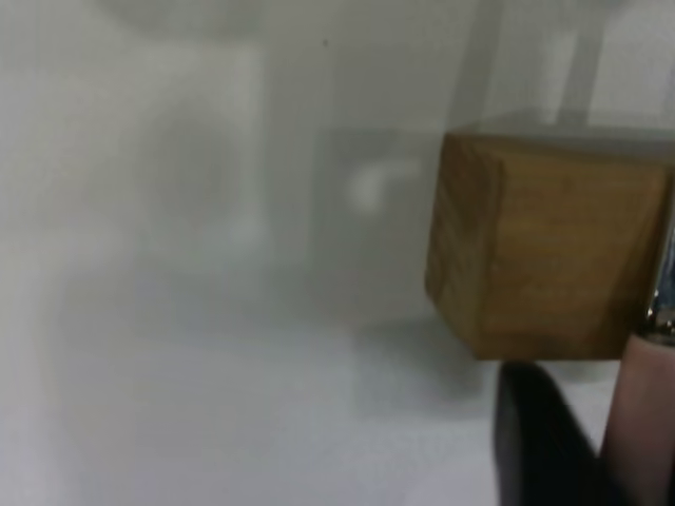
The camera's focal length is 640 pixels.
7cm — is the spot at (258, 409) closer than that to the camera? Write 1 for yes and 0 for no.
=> 0
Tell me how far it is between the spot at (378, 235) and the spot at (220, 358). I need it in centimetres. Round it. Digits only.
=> 4
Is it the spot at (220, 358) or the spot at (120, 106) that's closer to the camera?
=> spot at (120, 106)
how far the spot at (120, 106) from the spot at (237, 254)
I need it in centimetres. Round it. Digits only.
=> 3
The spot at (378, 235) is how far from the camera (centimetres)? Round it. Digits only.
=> 12
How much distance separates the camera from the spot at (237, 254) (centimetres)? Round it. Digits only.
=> 12
